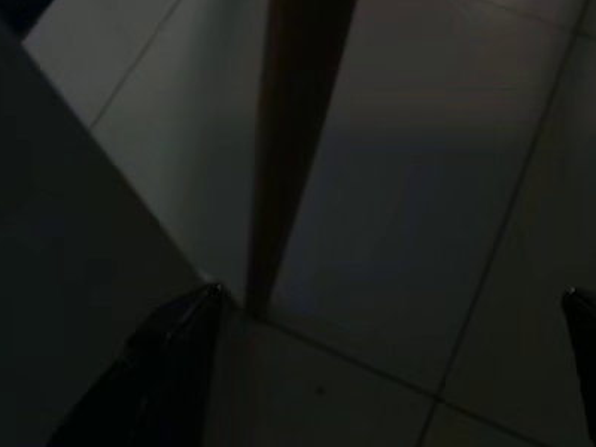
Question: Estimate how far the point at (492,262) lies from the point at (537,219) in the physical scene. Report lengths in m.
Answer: ~0.090 m.

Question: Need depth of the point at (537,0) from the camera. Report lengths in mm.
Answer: ~876 mm.

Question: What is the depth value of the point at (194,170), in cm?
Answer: ~83.5 cm.

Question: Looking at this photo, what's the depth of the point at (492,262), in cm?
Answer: ~75.7 cm.

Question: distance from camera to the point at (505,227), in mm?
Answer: ~773 mm.

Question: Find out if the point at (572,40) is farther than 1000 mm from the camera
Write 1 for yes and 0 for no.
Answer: 0

